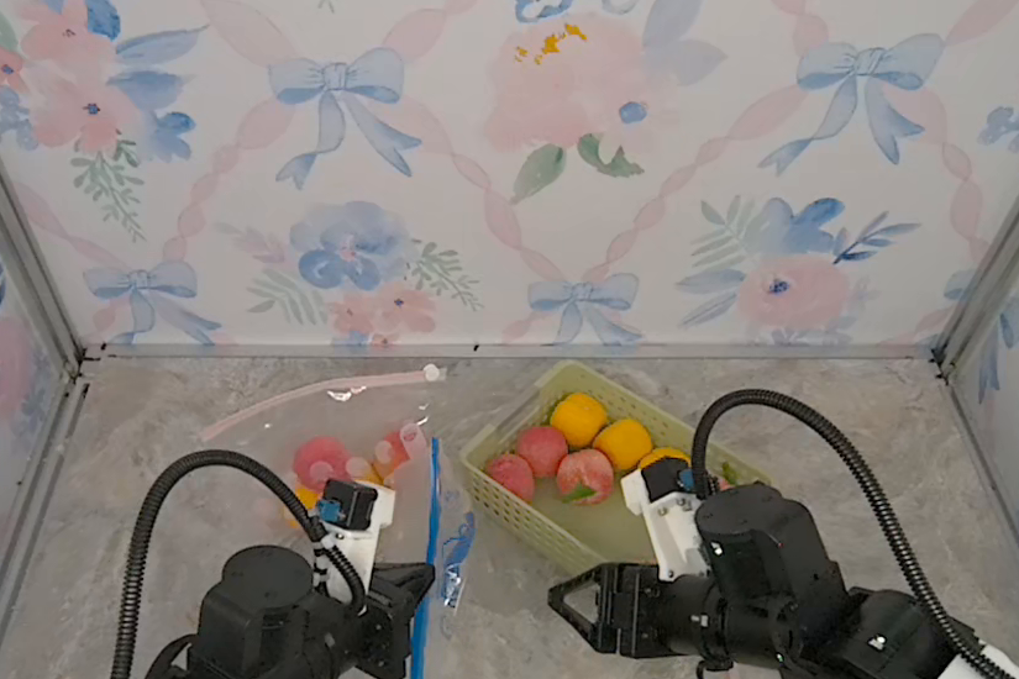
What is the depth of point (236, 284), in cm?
117.7
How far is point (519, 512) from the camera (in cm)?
100.1
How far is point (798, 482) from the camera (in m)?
1.096
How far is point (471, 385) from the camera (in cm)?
119.6
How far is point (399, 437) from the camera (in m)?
0.998
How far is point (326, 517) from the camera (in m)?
0.634
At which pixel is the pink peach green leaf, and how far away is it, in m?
(578, 472), 1.029 m
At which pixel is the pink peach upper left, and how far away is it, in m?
(542, 447), 1.049 m
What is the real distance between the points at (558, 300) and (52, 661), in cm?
73.4
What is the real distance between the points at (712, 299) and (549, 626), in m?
0.506
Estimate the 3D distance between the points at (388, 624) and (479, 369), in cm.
61.3
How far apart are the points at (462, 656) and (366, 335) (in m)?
0.487
